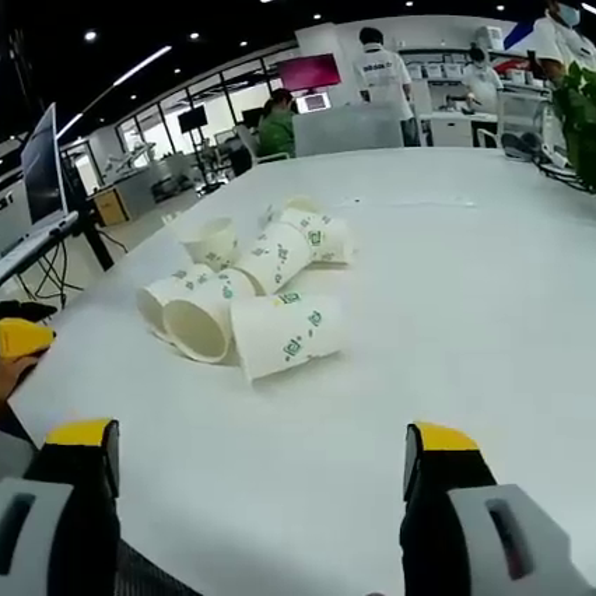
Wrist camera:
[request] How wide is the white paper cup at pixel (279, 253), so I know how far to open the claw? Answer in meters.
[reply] 0.060 m or so.
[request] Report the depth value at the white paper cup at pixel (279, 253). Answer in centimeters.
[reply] Depth: 32.9 cm.
